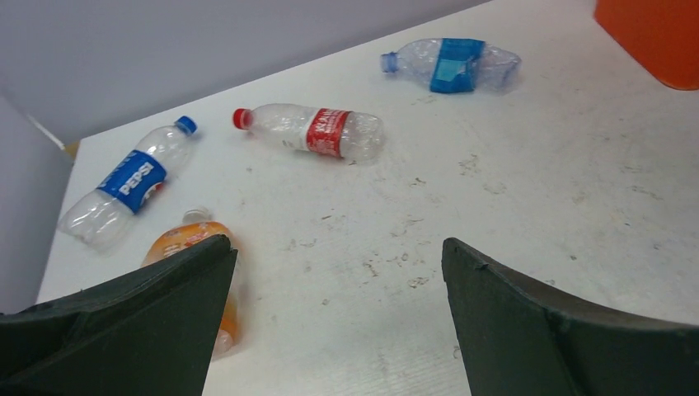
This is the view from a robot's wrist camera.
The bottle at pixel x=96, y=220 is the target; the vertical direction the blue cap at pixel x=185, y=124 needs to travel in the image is down.
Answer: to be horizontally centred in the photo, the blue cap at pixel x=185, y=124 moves right.
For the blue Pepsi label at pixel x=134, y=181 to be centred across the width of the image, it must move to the right.
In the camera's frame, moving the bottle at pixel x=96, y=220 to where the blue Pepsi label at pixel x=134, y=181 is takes 40 mm right, 54 mm up and 20 mm forward.
